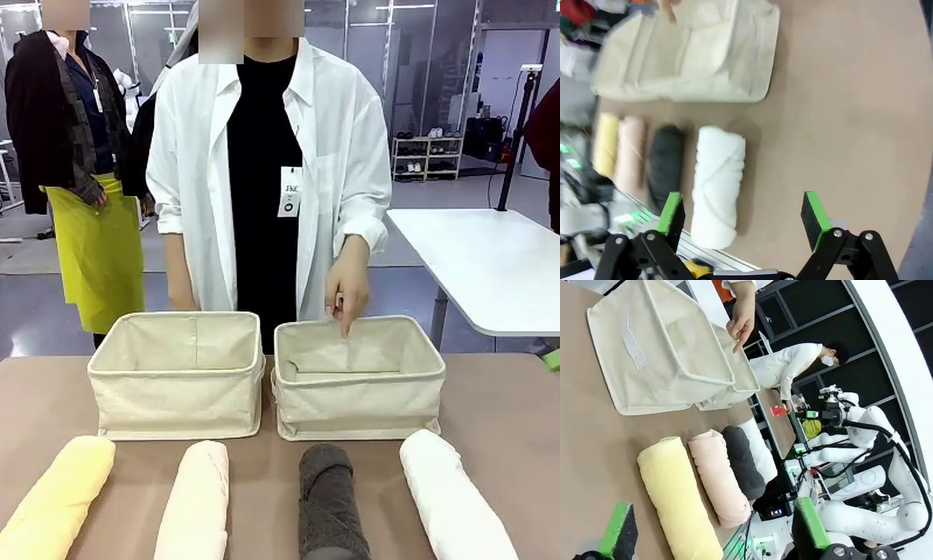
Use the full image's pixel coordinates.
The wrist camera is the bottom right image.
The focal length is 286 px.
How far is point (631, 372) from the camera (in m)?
0.441
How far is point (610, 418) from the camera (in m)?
0.434
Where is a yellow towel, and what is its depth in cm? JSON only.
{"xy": [679, 502], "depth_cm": 42.4}
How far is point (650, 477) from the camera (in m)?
0.432
